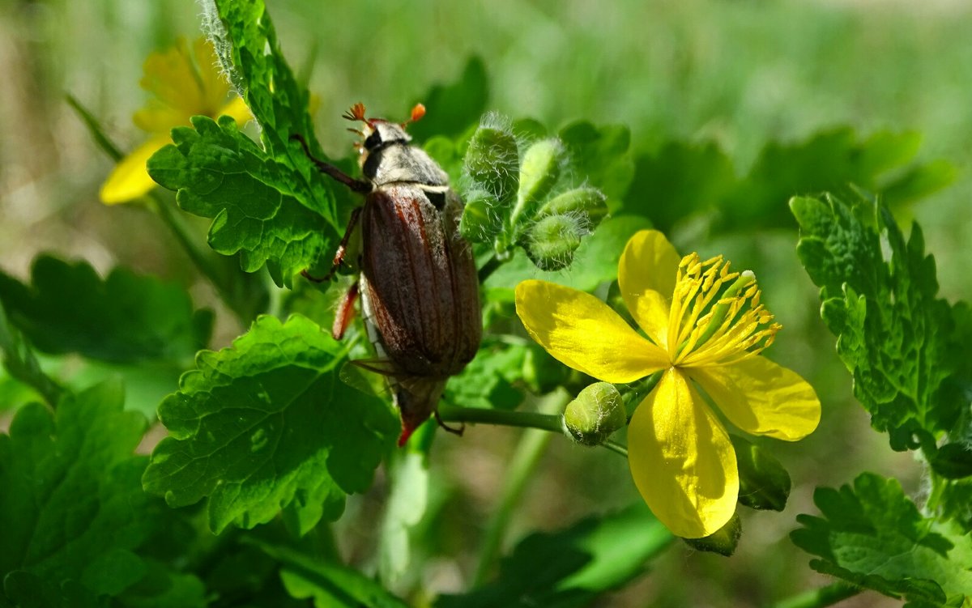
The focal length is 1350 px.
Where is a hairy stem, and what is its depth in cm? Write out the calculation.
Position in the image: (519, 479)
Edges: (475, 586), (556, 393)
Apparent span = √((556 - 475)² + (586 - 393)²) = 209 px
Physical span ≈ 2.3 cm
Depth = focal length · physical span / apparent span = 1350 · 2.3 / 209 = 14.9 cm
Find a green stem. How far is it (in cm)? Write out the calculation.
Position in the image: (169, 219)
Edges: (68, 95), (249, 321)
Apparent span = √((249 - 68)² + (321 - 95)²) = 290 px
Physical span ≈ 2.9 cm
Depth = focal length · physical span / apparent span = 1350 · 2.9 / 290 = 13.5 cm
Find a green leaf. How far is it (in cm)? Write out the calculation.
Position in the image: (778, 176)
Edges: (628, 194), (947, 162)
Apparent span = √((947 - 628)² + (194 - 162)²) = 321 px
Physical span ≈ 3.6 cm
Depth = focal length · physical span / apparent span = 1350 · 3.6 / 321 = 15.1 cm
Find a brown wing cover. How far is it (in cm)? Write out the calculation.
Position in the image: (419, 281)
Edges: (398, 185), (443, 378)
Apparent span = √((443 - 398)² + (378 - 185)²) = 198 px
Physical span ≈ 1.6 cm
Depth = focal length · physical span / apparent span = 1350 · 1.6 / 198 = 10.9 cm
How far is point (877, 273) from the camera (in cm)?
11.3
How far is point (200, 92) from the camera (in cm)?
13.9
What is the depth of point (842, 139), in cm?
14.9
